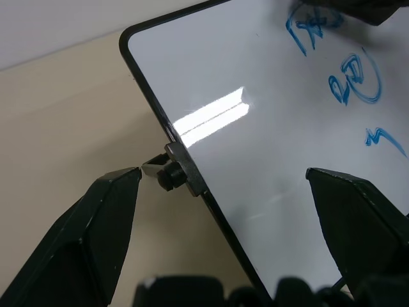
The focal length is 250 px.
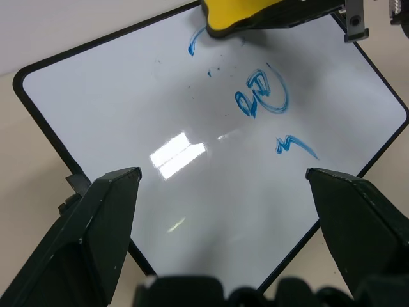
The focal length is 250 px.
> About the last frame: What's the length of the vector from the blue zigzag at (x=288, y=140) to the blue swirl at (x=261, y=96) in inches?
1.6 inches.
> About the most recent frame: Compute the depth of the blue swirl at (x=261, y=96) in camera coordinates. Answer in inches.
7.8 inches.
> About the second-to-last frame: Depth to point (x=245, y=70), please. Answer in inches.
6.4 inches.
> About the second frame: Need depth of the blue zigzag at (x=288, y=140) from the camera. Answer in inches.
7.7 inches.
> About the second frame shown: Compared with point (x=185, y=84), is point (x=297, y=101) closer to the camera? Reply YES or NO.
NO.
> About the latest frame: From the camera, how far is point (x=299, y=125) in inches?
8.0 inches.
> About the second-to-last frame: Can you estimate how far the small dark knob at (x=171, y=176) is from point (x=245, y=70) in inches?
3.3 inches.
